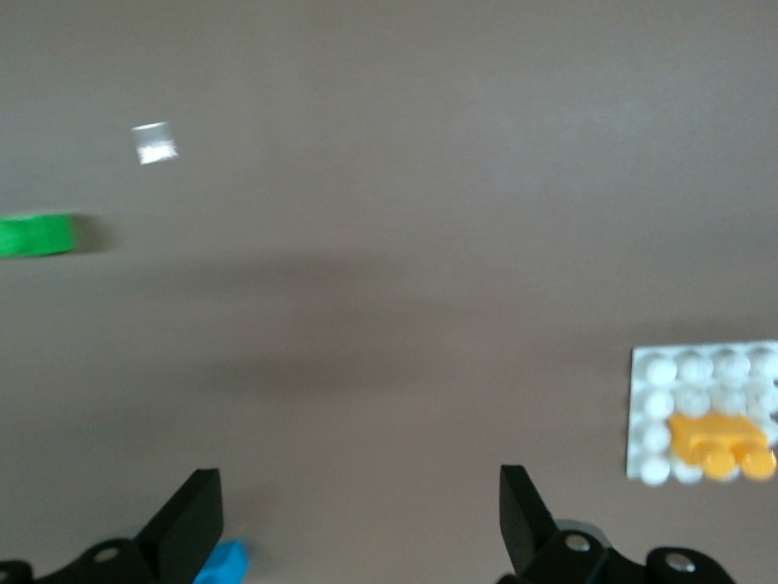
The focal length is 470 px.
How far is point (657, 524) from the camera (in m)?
0.462
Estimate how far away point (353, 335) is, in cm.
42.2
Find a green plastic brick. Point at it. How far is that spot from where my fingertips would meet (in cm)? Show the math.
Where the fingertips would meet: at (363, 475), depth ≈ 16.4 cm
Green plastic brick: at (28, 234), depth ≈ 35.9 cm
Ahead = object depth - fingertip depth = 35.9 - 16.4 = 19.5 cm
Right of the fingertips ≈ -27.0 cm
Down from the fingertips ≈ -11.1 cm
Total distance = √(ahead² + right² + down²) = √(19.5² + (-27.0)² + (-11.1)²) = 35.1 cm
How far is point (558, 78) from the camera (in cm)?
37.5
